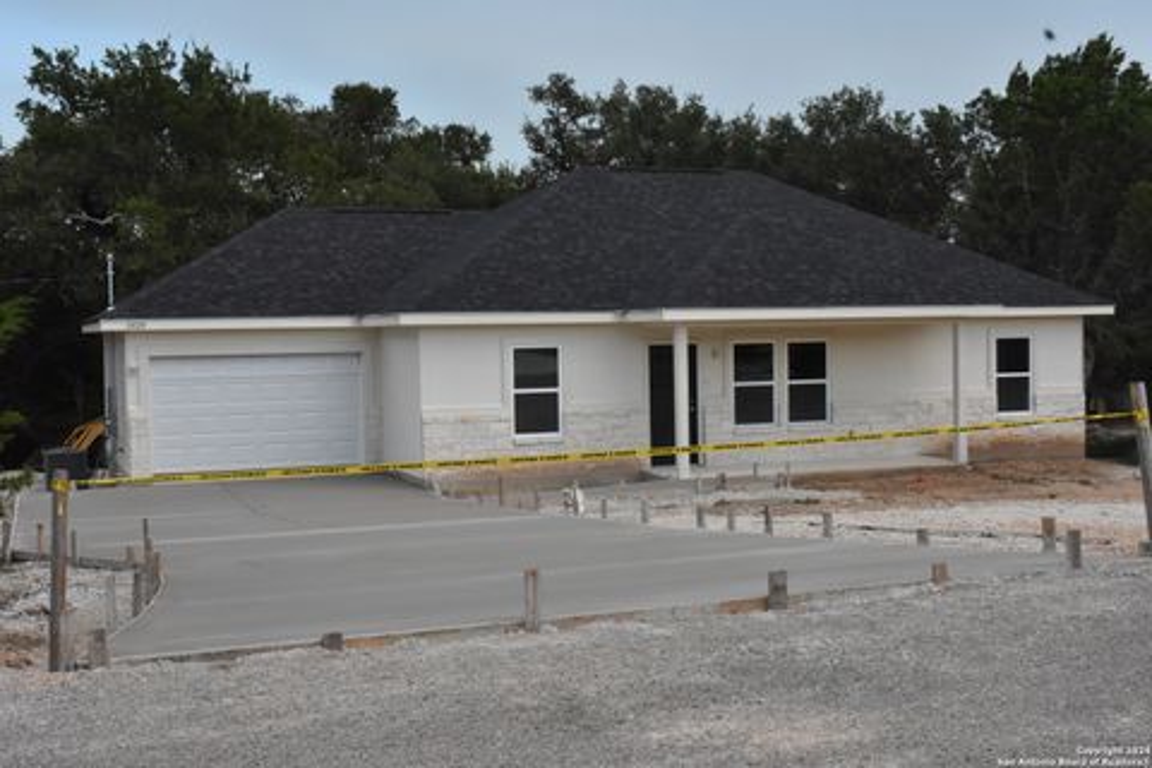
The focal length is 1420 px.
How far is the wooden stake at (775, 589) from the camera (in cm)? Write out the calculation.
Edge pixels: (777, 569), (777, 610)
Actual size ≈ 32.0 cm
Apparent size = 610 - 569 = 41 px
Depth = focal length × actual size / apparent size = 1420 × 32.0 / 41 = 1108.3 cm
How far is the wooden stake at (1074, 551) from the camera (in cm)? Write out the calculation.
Edge pixels: (1073, 528), (1074, 570)
Actual size ≈ 38.1 cm
Apparent size = √((1074 - 1073)² + (570 - 528)²) = 42 px
Depth = focal length × actual size / apparent size = 1420 × 38.1 / 42 = 1288.1 cm
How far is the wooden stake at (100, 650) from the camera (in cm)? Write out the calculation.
Edge pixels: (99, 627), (99, 667)
Actual size ≈ 27.3 cm
Apparent size = 667 - 627 = 40 px
Depth = focal length × actual size / apparent size = 1420 × 27.3 / 40 = 969.1 cm
